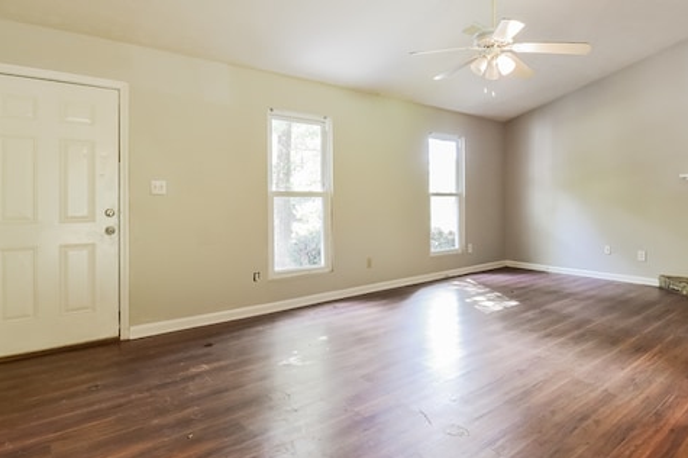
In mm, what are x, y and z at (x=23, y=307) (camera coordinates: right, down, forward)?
(-2299, 565, 3234)

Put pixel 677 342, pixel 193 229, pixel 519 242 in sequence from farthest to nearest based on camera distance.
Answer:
1. pixel 519 242
2. pixel 193 229
3. pixel 677 342

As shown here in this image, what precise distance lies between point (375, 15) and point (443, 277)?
3726 millimetres

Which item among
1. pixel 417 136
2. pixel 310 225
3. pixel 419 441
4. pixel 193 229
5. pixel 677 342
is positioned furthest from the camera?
pixel 417 136

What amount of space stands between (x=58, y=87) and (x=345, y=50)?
231cm

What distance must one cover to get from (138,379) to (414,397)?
177 centimetres

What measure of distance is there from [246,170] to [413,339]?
2279mm

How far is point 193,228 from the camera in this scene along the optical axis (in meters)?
3.84

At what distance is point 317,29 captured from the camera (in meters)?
3.40

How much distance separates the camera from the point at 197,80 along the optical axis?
12.4 feet

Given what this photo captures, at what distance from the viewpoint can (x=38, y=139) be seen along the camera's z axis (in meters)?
3.22

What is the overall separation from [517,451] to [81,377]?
8.78 ft

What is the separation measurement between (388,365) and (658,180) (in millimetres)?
4427

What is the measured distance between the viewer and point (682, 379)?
230cm

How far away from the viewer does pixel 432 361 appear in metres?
2.77

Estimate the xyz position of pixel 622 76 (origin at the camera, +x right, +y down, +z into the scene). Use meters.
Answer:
(3.76, -2.06, 4.91)

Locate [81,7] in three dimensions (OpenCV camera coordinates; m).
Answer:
(-1.81, -1.56, 2.99)

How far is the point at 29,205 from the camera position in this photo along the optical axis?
321 centimetres

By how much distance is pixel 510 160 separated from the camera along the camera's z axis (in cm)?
652

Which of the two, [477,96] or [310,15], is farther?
[477,96]

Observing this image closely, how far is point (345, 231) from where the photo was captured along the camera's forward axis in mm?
4774

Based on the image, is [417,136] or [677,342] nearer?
[677,342]

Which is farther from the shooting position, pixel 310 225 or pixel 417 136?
pixel 417 136
